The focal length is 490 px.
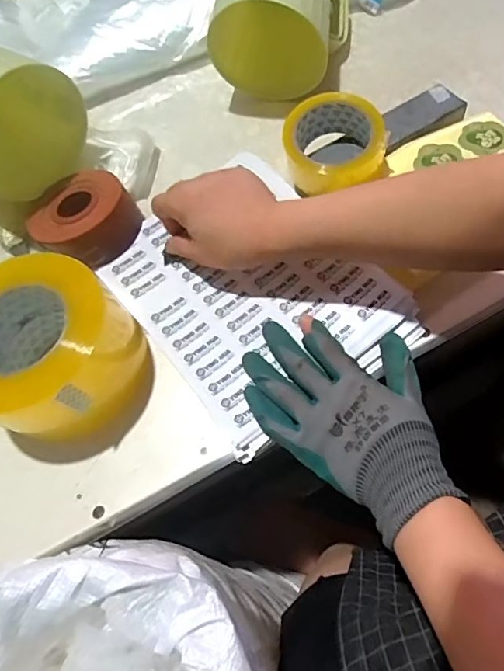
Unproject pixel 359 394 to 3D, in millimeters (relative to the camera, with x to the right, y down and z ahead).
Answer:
(90, 46, 390)

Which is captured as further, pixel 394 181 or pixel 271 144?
pixel 271 144

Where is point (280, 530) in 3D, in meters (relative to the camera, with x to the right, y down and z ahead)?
(0.053, 0.299, 0.780)

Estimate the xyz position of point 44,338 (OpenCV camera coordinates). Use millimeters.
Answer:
(-190, 0, 500)

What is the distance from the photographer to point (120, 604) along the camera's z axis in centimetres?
34.0

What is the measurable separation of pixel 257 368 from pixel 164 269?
156 mm

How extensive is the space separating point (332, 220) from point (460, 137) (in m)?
0.236

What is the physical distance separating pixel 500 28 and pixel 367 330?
19.27 inches

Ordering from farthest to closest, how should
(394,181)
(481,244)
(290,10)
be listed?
(290,10), (394,181), (481,244)

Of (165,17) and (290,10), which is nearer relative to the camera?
(290,10)

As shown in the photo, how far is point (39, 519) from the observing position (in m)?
0.445

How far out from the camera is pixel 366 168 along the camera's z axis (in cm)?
46.2

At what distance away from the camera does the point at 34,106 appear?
568mm

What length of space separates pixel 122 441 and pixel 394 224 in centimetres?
29.9

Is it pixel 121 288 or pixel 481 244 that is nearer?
pixel 481 244

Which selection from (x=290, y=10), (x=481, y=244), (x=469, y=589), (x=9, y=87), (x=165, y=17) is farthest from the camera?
(x=165, y=17)

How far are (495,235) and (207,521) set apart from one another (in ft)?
2.039

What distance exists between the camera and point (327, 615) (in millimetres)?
397

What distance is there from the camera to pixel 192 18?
64.5cm

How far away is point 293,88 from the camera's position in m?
0.587

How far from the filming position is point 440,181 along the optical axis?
0.338 metres

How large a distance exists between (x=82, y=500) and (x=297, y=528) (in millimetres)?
427

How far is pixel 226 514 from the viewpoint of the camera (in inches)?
30.74
